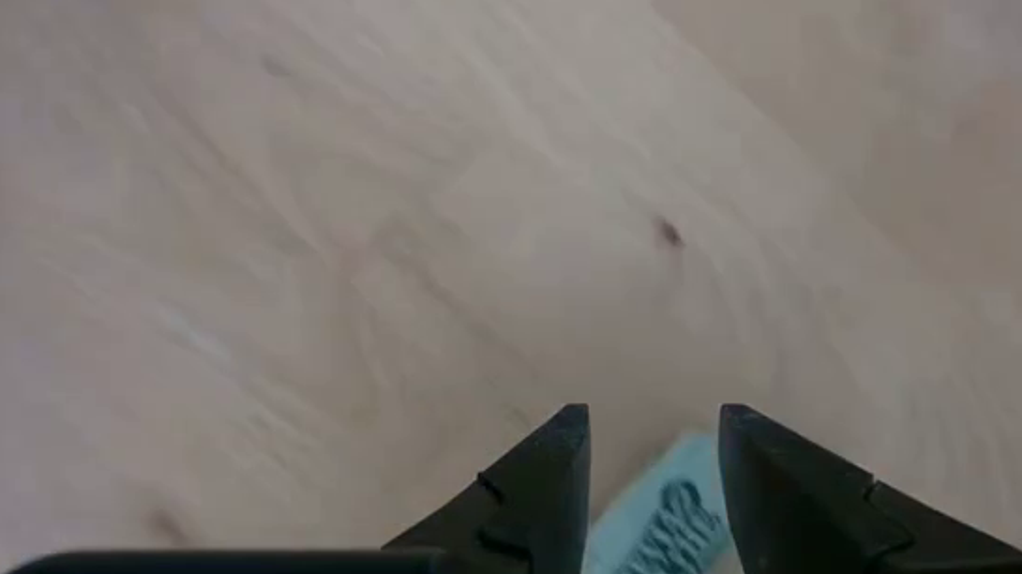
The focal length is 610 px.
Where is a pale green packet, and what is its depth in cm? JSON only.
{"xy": [659, 537], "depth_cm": 13.8}
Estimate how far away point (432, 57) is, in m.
0.139
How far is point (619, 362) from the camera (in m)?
0.139
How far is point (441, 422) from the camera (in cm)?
13.9
